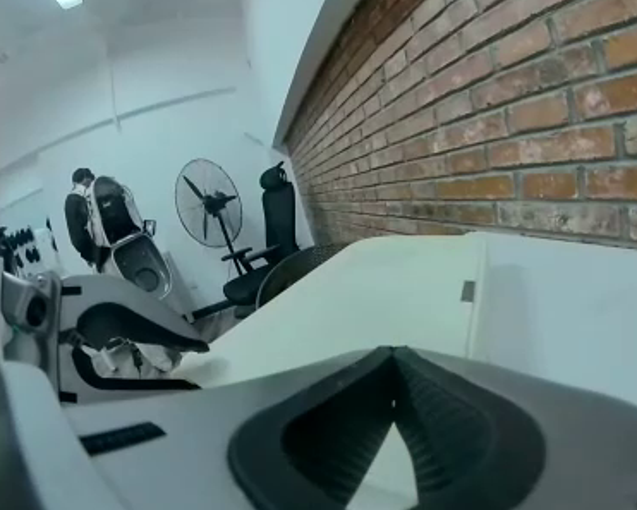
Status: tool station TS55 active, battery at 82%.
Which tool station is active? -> The active tool station is TS55.
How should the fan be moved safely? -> Switch it off first and carry it by its stand, keeping clear of the blades.
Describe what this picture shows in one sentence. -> A gripper is held over a pale tabletop in a white room with a brick wall on the right, with a fan, a black office chair and a person in the background.
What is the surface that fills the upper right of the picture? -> A brick wall
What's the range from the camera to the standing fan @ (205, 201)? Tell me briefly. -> 224.2cm from the camera.
